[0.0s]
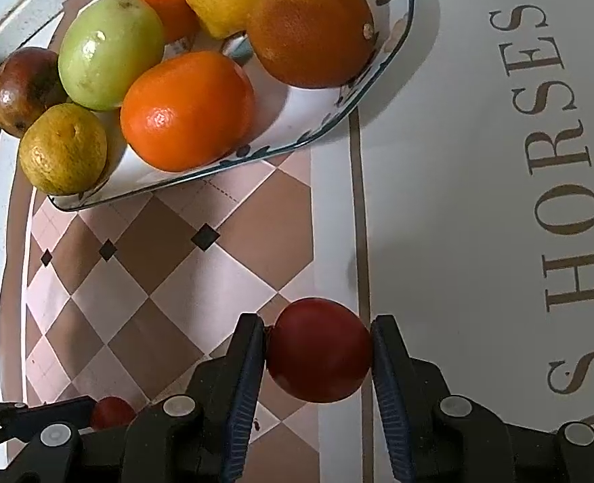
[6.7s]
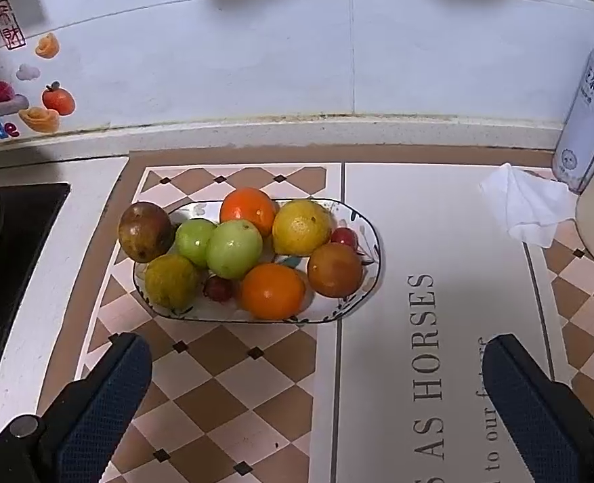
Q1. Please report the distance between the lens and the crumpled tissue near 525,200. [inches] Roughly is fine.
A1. Around 19 inches.

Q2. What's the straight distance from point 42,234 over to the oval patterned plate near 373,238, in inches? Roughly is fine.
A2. About 18 inches, straight-line.

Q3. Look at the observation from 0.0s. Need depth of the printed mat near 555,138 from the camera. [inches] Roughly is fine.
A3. The camera is 6 inches from the printed mat near 555,138.

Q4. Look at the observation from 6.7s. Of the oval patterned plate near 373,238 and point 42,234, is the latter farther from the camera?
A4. yes

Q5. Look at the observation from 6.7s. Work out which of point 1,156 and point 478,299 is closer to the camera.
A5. Point 478,299, I think.

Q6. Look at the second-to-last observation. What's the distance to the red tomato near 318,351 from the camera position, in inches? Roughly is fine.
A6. 4 inches or so.

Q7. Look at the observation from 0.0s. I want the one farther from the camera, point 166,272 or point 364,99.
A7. Point 166,272, I'd say.

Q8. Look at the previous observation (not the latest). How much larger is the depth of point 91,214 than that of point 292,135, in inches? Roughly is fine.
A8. It's 4 inches deeper.

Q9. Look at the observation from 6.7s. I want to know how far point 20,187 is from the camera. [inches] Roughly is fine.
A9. The camera is 24 inches from point 20,187.

